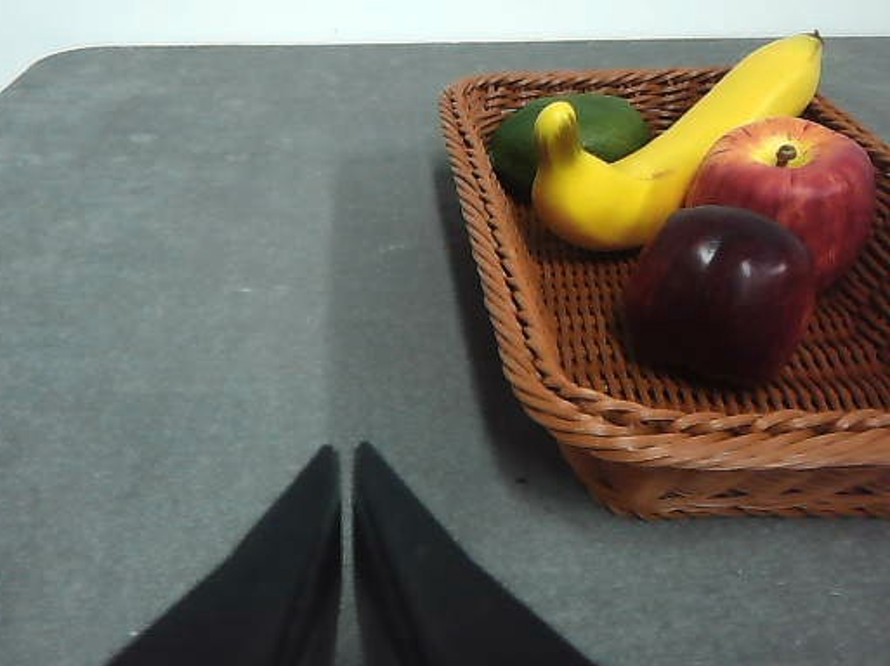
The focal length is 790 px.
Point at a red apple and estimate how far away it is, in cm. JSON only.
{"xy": [722, 287], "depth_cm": 26.5}
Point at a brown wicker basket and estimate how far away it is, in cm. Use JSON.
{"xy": [660, 443], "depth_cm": 20.7}
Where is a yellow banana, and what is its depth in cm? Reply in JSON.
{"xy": [602, 207], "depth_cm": 33.6}
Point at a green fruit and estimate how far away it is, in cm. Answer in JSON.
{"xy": [615, 129], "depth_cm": 39.5}
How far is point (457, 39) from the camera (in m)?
0.711
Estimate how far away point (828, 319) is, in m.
0.330
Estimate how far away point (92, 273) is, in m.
0.391
